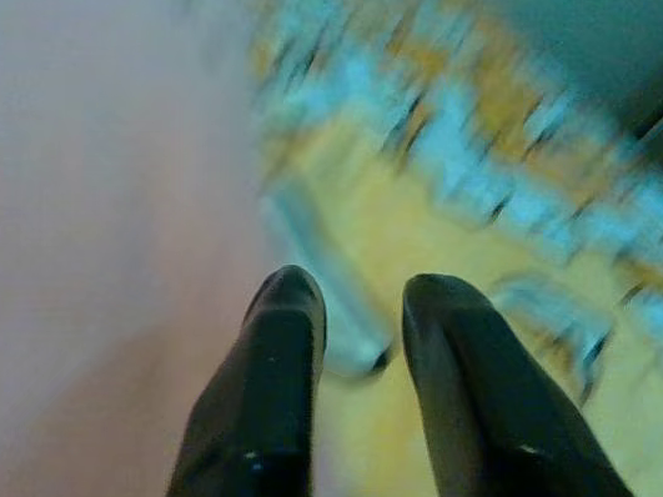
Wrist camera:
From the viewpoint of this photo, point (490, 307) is 3.2 inches away.
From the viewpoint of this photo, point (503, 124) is 25.3 inches away.
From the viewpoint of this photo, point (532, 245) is 17.4 inches away.
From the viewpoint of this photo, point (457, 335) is 2.9 inches away.
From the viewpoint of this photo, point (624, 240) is 20.9 inches away.
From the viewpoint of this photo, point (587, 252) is 18.8 inches away.
